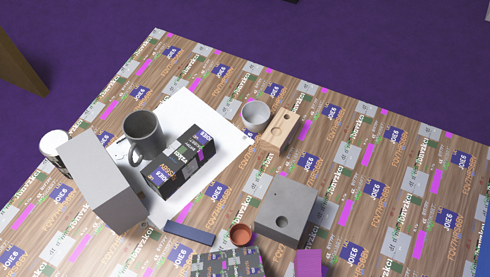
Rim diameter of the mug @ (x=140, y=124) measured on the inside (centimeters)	7
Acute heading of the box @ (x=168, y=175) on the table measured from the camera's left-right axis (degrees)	48
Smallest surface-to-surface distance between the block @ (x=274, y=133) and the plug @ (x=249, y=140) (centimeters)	2
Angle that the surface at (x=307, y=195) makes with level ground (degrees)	0
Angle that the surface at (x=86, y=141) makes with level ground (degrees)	0
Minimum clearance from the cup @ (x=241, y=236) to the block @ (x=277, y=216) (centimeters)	1
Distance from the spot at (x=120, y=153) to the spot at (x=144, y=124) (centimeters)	9
